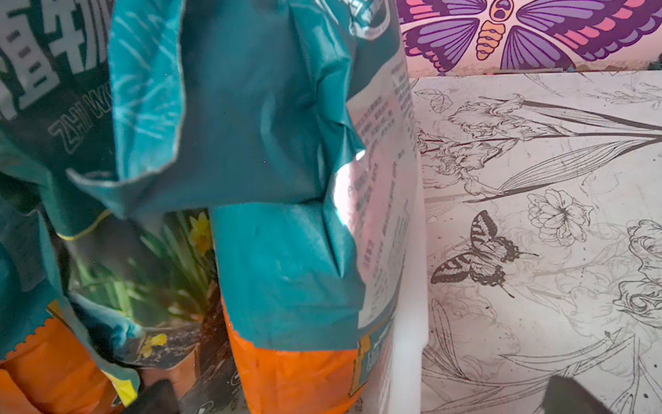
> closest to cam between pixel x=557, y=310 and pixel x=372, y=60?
pixel x=372, y=60
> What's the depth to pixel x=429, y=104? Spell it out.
fifty centimetres
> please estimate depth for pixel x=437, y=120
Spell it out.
forty-eight centimetres
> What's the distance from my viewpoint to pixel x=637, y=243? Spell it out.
thirty centimetres
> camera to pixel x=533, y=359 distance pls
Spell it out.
twenty-six centimetres
